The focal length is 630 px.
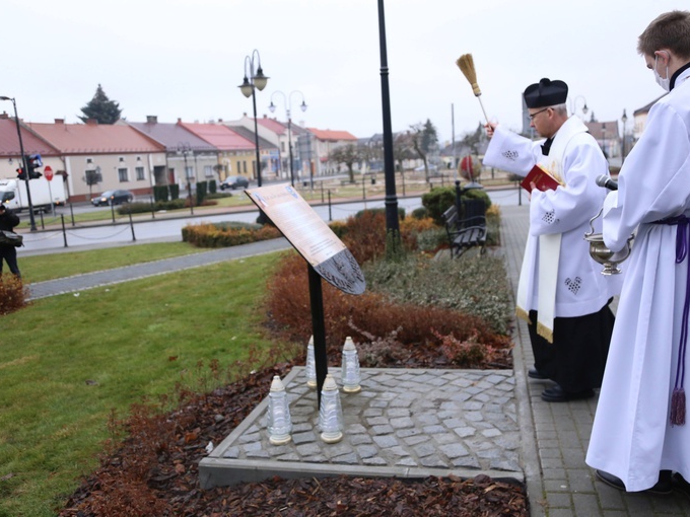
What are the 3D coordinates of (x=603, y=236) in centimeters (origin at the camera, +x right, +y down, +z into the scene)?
(126, -11, 306)

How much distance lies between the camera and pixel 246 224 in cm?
2049

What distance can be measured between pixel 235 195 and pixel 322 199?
20.2 metres

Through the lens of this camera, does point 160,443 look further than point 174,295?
No

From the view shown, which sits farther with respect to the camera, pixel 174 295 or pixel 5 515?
pixel 174 295

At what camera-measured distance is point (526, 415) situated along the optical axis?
14.3ft

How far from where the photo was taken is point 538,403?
454cm

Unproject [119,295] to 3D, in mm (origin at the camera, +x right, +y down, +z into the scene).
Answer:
(-3905, 641, 11047)

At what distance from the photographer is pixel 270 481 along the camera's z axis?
386 cm

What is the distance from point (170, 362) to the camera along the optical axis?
22.4 feet

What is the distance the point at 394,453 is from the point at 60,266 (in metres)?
14.3

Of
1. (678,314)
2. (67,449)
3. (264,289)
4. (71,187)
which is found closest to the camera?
(678,314)

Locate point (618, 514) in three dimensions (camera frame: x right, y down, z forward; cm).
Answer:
(136, 127, 311)

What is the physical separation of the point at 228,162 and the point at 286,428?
231 ft

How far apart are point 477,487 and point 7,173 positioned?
48712 mm

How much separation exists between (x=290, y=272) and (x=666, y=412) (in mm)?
7229

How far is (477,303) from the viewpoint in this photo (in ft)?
23.0

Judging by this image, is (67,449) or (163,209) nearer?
(67,449)

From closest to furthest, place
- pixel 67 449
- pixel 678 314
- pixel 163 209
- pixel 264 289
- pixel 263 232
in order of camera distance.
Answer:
pixel 678 314 < pixel 67 449 < pixel 264 289 < pixel 263 232 < pixel 163 209

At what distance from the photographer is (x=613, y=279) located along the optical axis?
4.40 metres

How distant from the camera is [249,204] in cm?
4213

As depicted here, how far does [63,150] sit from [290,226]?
175ft

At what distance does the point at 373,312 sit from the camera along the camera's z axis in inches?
268
